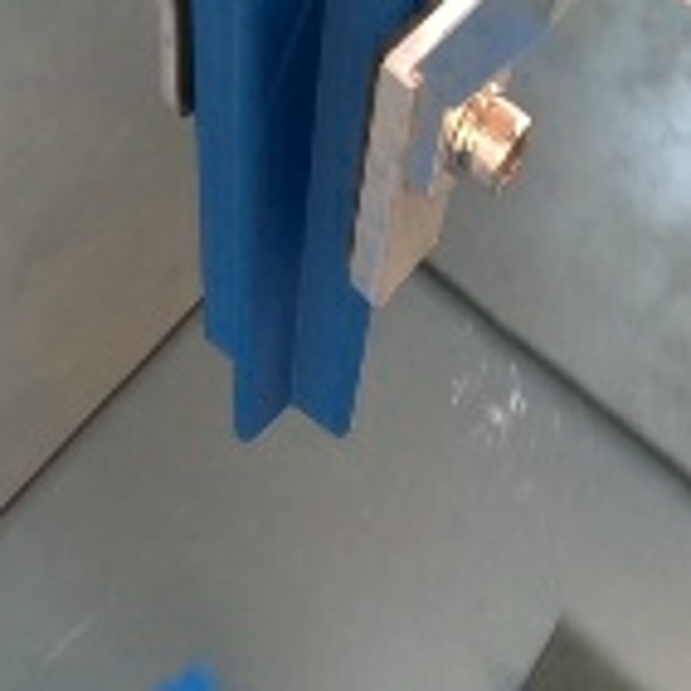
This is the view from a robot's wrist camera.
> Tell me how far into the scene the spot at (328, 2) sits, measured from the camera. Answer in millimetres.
Approximately 123 millimetres.
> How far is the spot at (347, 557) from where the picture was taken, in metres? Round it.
About 0.42 metres from the camera.
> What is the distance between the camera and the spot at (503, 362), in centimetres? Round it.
49 centimetres, roughly.
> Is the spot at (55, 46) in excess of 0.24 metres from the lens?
Yes.
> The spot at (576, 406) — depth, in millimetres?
It's about 480 millimetres away.
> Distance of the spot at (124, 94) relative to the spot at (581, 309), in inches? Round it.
Best guess: 11 inches.
